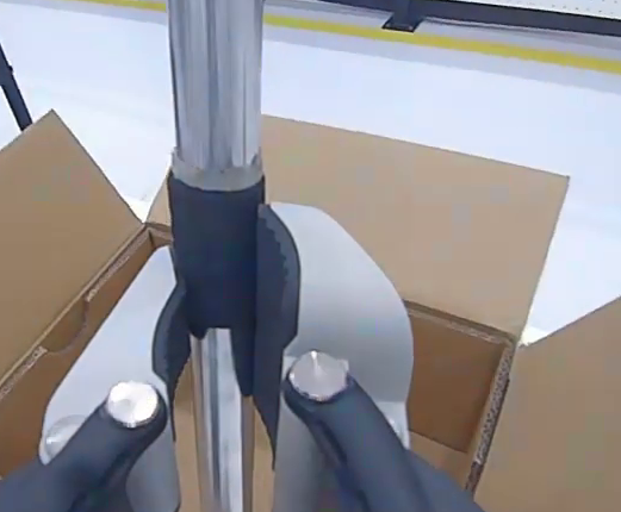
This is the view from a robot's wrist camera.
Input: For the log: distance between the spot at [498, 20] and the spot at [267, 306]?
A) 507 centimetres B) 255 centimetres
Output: B)
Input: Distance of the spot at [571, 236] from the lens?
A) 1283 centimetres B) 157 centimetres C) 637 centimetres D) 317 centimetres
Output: B)
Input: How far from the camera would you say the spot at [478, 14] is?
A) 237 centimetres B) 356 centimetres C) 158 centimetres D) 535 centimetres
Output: A)
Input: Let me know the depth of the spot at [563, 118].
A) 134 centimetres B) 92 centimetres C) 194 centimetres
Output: C)
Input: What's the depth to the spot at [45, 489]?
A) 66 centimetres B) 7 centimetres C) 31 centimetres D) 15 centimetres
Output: B)
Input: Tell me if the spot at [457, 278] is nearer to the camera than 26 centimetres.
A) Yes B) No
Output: B)
